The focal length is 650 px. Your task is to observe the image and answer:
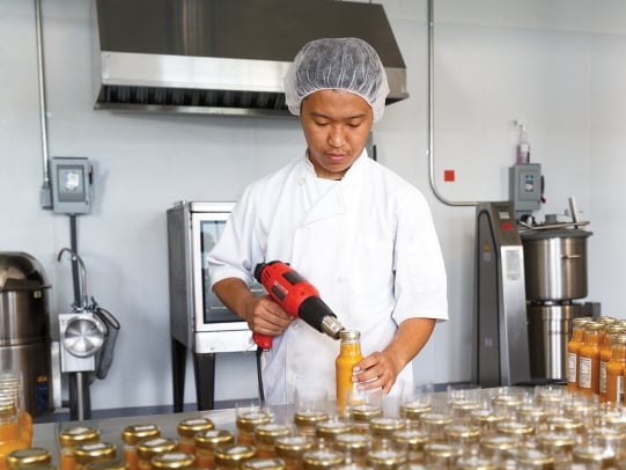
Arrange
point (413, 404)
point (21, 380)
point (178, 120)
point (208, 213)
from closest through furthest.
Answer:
point (413, 404), point (21, 380), point (208, 213), point (178, 120)

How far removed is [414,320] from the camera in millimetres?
1550

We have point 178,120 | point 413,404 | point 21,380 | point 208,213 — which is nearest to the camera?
point 413,404

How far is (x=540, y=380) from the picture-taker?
3.67 m

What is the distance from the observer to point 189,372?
140 inches

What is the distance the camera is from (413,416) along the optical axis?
0.97m

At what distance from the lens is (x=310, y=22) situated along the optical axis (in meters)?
3.20

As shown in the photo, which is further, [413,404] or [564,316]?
[564,316]

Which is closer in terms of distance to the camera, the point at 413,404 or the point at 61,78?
the point at 413,404

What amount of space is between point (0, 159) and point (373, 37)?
1.96 m

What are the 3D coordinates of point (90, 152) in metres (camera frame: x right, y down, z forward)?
(-1.15, -0.43, 3.36)

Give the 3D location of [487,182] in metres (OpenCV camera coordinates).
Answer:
(1.08, -0.32, 4.01)

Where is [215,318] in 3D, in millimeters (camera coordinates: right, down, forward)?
(-452, 390, 3028)

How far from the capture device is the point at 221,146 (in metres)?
3.56

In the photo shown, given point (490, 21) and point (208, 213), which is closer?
point (208, 213)

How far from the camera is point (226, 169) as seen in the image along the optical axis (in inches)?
141

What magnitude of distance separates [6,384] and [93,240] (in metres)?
2.36

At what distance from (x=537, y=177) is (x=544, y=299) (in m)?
0.83

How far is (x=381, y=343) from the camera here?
5.35 ft

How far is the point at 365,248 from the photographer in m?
1.61

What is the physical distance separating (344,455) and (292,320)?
76 cm

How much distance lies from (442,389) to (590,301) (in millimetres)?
1113

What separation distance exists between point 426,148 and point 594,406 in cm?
299
